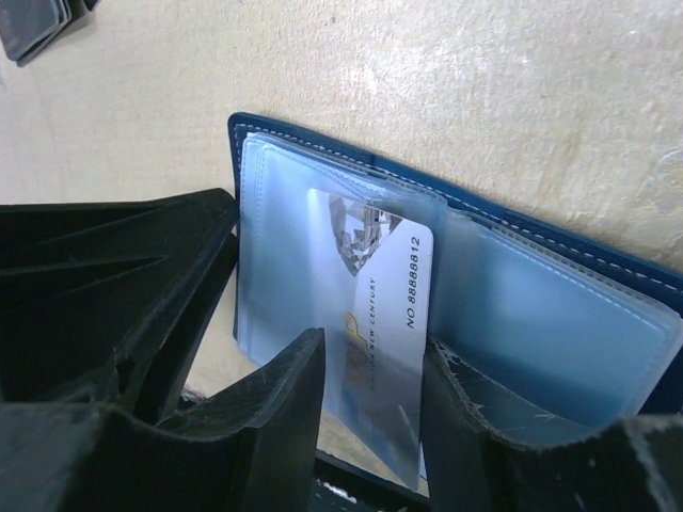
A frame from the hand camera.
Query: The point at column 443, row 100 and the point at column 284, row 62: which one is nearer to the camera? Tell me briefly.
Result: The point at column 443, row 100 is the nearer one.
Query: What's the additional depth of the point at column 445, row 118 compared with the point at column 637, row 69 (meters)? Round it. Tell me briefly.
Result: 0.03 meters farther.
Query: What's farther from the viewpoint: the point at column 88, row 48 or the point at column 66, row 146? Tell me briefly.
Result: The point at column 66, row 146 sits farther back.
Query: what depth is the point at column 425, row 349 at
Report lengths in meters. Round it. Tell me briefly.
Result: Somewhere near 0.13 meters.
